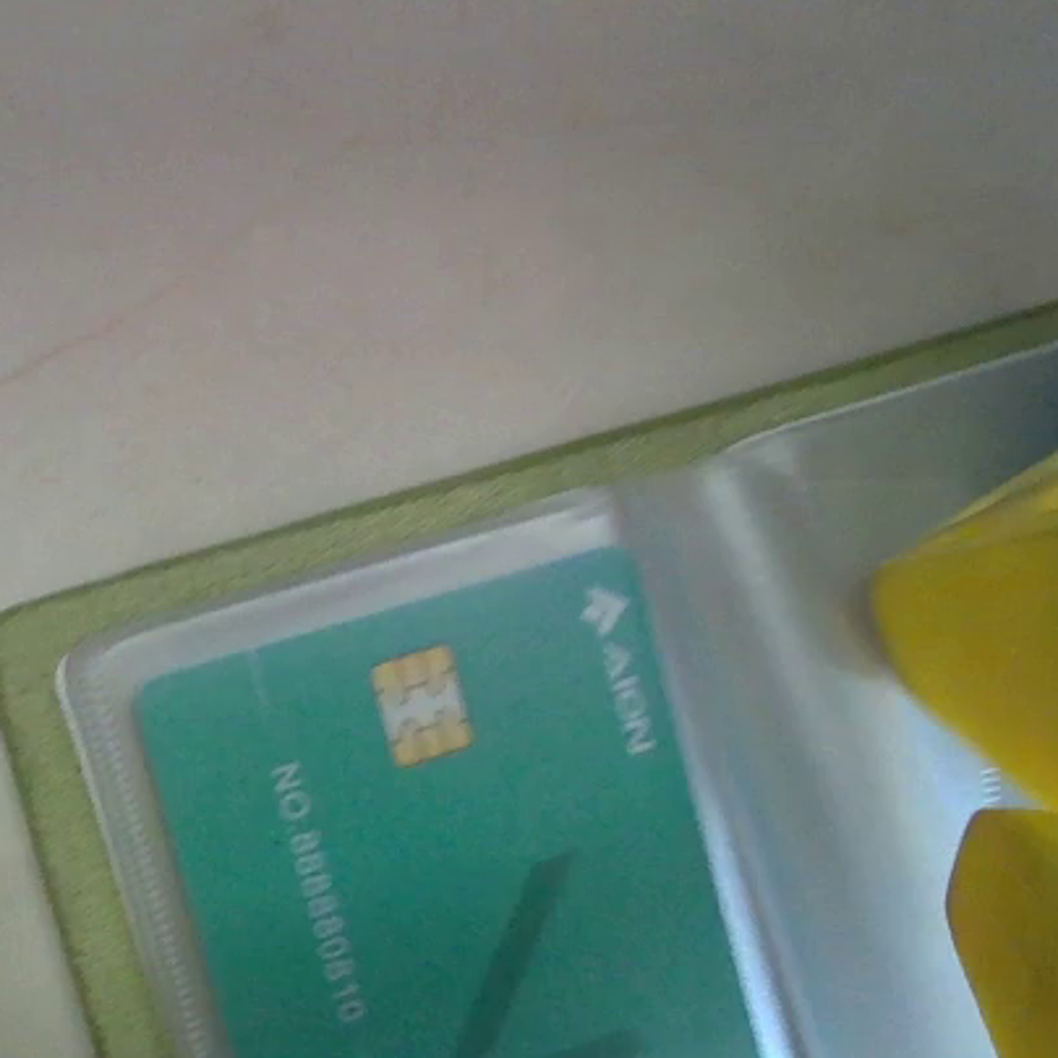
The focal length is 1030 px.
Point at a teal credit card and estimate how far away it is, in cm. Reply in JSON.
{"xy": [429, 811], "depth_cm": 10.6}
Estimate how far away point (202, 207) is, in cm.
11.6
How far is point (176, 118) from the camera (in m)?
0.116
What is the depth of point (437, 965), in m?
0.105
